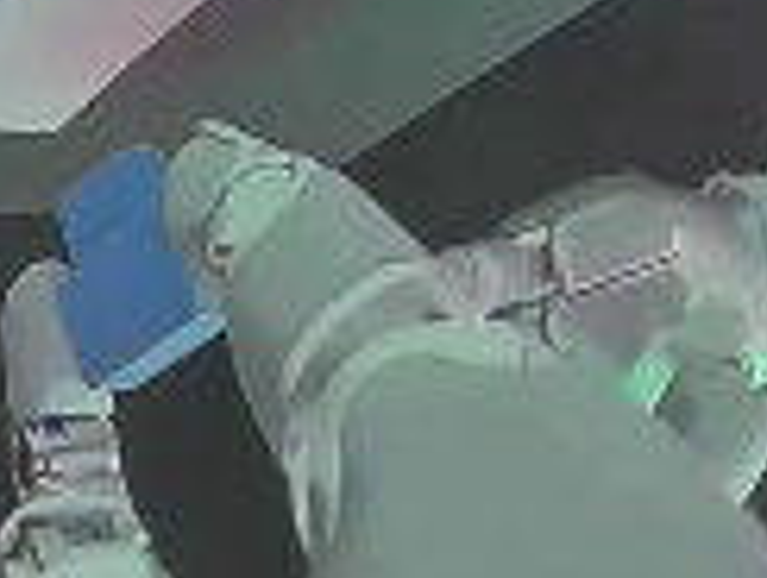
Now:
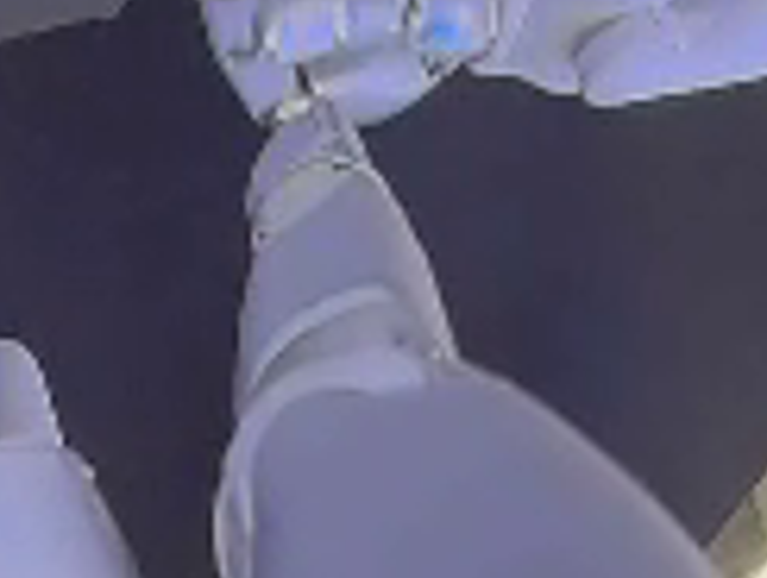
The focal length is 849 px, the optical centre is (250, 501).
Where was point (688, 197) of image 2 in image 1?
out of view
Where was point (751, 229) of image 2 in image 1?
out of view
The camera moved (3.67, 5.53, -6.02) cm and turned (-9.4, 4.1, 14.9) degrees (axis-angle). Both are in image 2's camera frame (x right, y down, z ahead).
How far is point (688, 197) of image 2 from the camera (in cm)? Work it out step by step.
In image 1: out of view, so can't triangulate
Estimated depth ≈ 108.7 cm
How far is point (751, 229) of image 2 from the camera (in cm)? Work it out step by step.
In image 1: out of view, so can't triangulate
Estimated depth ≈ 111.2 cm
